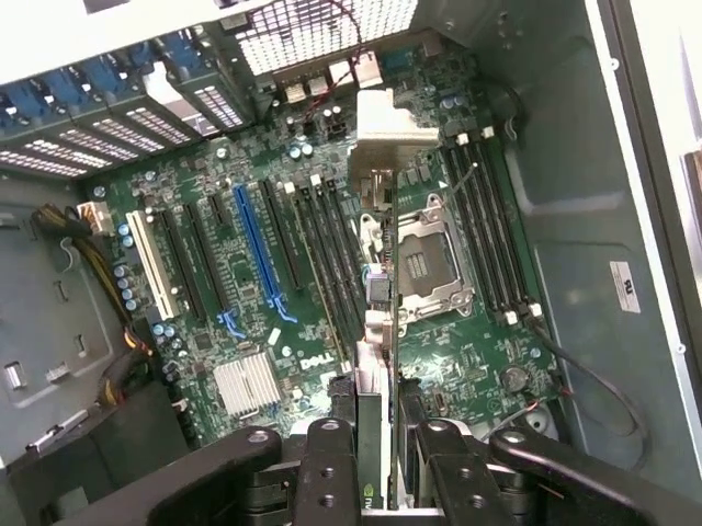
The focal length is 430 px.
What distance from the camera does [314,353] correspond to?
34.9 cm

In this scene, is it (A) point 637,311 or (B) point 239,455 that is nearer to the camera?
(B) point 239,455

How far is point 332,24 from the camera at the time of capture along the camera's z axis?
25.5cm

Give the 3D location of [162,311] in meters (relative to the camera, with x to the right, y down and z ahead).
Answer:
(-0.142, 0.033, 0.327)

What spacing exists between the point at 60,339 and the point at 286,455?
0.234 meters

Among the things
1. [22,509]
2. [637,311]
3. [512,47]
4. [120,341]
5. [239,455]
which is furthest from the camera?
[120,341]

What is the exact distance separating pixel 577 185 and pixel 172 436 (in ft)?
1.056

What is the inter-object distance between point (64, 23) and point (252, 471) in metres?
0.200

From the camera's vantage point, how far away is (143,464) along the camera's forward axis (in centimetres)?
26.7

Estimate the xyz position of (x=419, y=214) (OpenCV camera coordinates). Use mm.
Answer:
(55, -43, 340)

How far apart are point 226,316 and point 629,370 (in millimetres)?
274

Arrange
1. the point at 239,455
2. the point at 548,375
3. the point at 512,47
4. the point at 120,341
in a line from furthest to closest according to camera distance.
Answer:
the point at 548,375 > the point at 120,341 > the point at 512,47 > the point at 239,455

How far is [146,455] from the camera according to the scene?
273mm

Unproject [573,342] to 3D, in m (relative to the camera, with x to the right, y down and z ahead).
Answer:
(0.168, 0.056, 0.323)

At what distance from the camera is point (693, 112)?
0.364m

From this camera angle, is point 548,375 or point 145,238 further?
point 548,375

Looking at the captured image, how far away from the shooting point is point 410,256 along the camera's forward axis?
1.128ft

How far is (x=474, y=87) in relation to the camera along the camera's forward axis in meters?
0.337

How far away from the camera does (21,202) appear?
10.62 inches

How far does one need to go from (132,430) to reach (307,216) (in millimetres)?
190

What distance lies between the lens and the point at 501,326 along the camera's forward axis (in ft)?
1.154

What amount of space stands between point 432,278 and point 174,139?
22.0cm

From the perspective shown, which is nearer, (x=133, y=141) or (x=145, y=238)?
(x=133, y=141)
